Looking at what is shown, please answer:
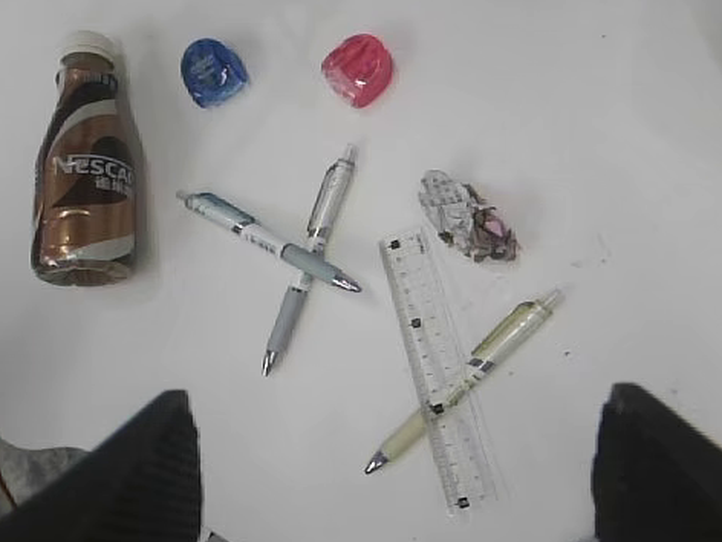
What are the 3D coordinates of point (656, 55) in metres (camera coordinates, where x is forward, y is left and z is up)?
(0.416, -0.167, 0.122)

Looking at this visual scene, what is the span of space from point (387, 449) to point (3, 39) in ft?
1.37

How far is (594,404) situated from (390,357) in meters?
0.12

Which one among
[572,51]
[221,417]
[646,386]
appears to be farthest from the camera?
[221,417]

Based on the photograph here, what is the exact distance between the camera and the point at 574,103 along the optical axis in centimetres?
42.7

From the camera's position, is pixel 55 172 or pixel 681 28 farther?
pixel 55 172

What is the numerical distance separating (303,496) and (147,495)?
1.203 feet

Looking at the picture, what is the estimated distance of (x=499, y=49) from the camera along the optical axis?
1.464 feet

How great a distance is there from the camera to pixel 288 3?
1.634 feet

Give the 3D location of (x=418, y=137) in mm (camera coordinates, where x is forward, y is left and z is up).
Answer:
(455, -35, 82)

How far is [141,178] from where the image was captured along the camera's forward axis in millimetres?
517

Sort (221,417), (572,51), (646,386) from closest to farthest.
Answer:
1. (646,386)
2. (572,51)
3. (221,417)

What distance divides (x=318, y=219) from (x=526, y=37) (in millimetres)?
166

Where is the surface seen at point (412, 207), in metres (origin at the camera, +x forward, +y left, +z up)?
(0.451, -0.031, 0.038)

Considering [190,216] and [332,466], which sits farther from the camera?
[190,216]

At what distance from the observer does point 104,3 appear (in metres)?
0.55

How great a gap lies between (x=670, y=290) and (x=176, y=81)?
345 mm

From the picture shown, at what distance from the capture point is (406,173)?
45.5 centimetres

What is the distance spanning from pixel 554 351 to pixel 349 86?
0.20 metres

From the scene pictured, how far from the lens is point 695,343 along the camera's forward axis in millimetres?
389

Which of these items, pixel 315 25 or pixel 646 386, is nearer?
pixel 646 386

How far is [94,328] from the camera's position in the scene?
0.51 meters

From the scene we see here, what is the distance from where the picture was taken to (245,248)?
48.3cm
